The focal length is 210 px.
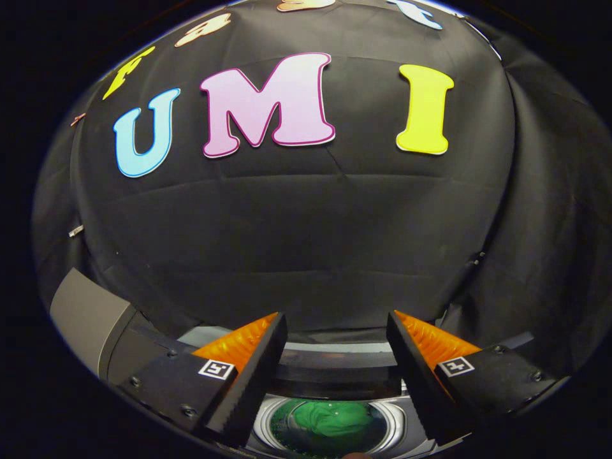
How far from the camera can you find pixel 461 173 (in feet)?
1.445

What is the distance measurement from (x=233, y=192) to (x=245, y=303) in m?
0.507

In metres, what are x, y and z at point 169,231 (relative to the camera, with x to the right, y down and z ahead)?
(-0.514, 0.007, 0.640)

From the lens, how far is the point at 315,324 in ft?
2.547

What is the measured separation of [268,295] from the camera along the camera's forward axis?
28.16 inches

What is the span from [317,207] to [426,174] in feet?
1.027

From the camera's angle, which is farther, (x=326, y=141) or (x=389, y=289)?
(x=389, y=289)

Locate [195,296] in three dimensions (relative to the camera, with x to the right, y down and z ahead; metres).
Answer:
(-0.521, 0.342, 0.793)

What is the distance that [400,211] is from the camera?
521mm

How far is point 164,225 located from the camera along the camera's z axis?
63.0cm

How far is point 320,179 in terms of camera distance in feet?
1.651

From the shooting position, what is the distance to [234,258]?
65.2cm

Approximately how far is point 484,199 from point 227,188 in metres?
0.788

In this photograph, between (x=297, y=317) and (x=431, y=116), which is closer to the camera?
(x=431, y=116)

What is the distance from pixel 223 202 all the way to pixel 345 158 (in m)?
0.363

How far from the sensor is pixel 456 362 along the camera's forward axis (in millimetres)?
54

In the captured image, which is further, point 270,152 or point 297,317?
point 297,317
